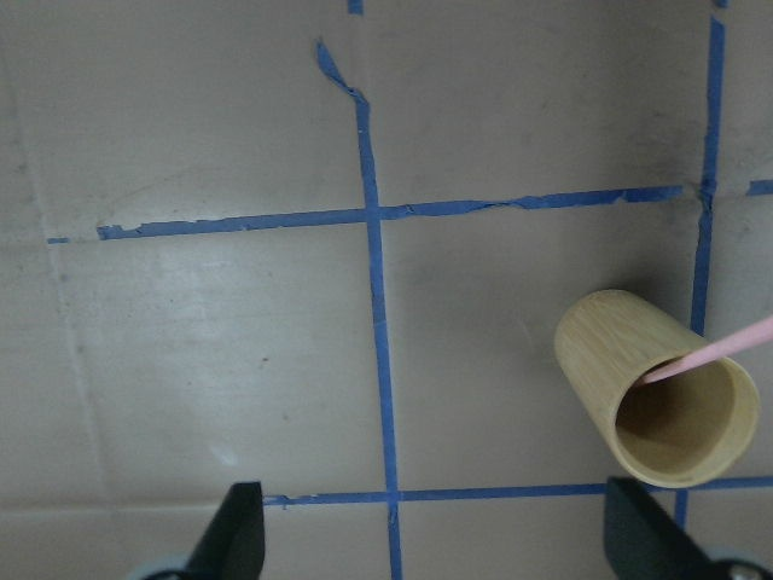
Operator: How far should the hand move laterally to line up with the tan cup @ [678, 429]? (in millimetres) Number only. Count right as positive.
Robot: 169
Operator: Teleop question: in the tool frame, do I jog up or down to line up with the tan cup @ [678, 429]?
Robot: down
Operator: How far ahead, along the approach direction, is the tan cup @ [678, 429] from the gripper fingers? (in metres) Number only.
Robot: 0.186
